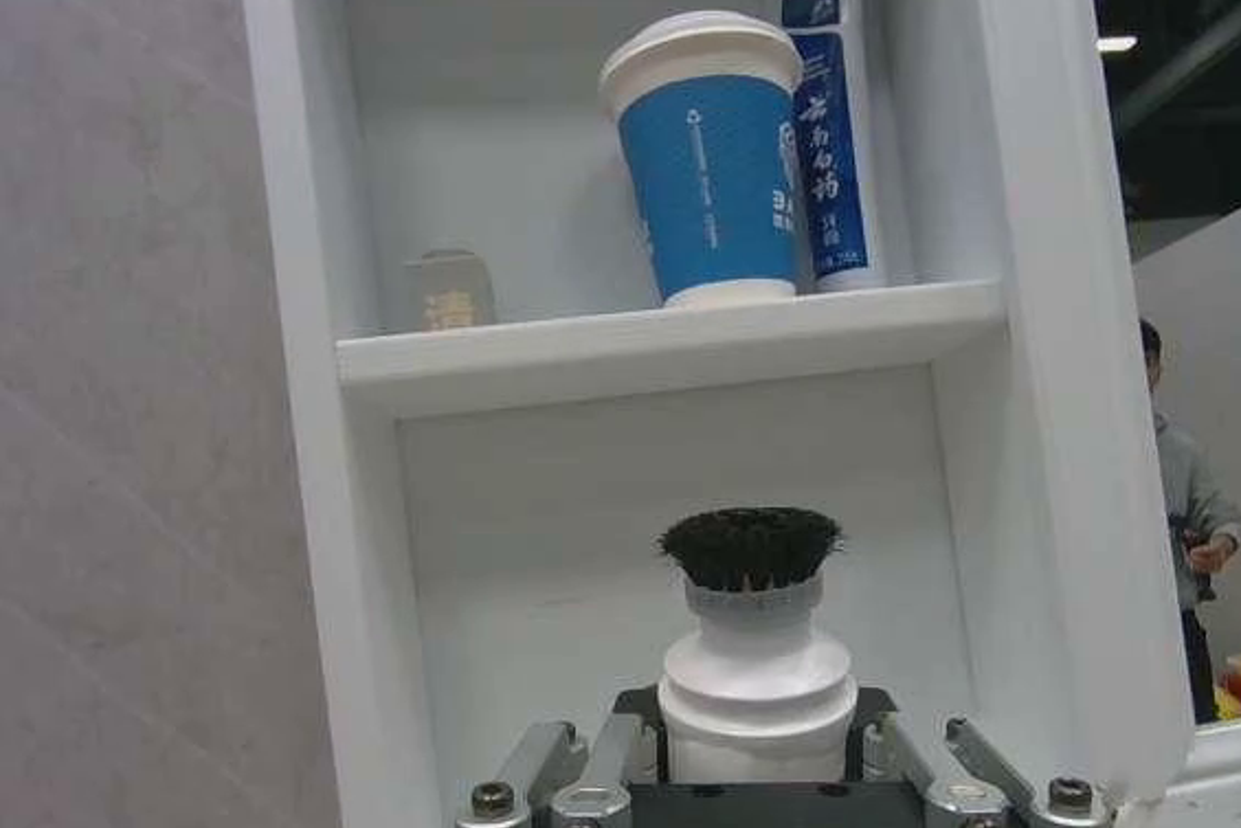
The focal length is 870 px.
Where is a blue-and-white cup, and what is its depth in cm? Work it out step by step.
Location: (695, 91)
Endpoints: (627, 158), (794, 158)
Size in the image = 794 − 627 = 167 px
Physical size ≈ 6.9 cm
Distance from the camera = focal length × physical size / size in the image = 870 × 6.9 / 167 = 35.9 cm
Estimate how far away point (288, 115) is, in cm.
30.4
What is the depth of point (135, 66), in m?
0.395
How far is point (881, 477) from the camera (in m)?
0.429
